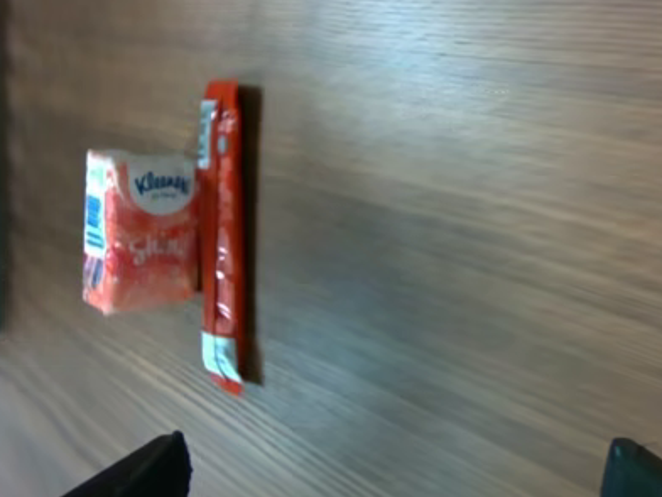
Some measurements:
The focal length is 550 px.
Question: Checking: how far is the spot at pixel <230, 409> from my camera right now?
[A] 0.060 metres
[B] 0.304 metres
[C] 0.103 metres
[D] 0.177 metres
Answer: [B] 0.304 metres

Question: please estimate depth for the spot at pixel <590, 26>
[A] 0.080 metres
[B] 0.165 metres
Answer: [B] 0.165 metres

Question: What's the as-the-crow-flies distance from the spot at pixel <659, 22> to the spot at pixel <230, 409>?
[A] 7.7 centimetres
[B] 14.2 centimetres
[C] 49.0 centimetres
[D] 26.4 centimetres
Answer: [D] 26.4 centimetres

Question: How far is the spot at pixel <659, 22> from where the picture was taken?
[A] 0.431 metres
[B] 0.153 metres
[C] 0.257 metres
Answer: [B] 0.153 metres

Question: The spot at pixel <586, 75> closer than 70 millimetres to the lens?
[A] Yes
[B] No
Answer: [B] No

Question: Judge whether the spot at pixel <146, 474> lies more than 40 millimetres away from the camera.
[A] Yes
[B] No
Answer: [A] Yes

